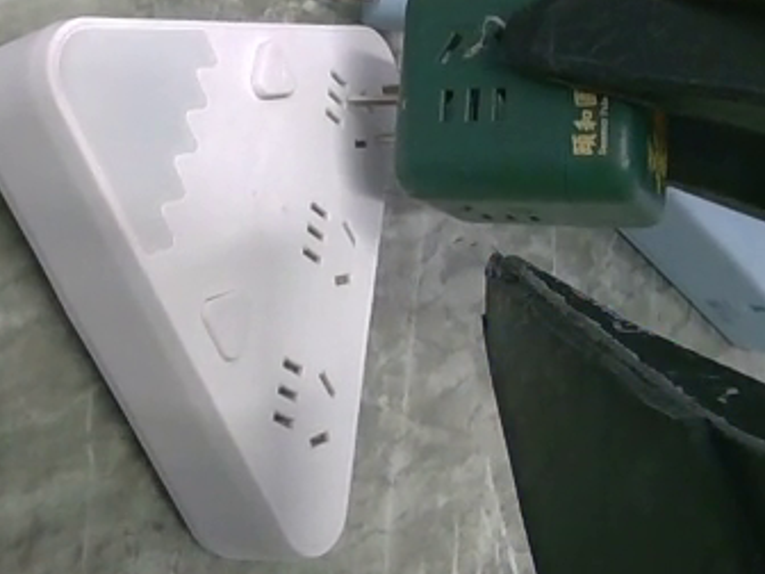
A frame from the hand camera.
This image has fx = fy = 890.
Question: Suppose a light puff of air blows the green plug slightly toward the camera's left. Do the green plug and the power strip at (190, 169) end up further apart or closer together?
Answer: closer together

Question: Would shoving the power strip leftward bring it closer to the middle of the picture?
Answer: no

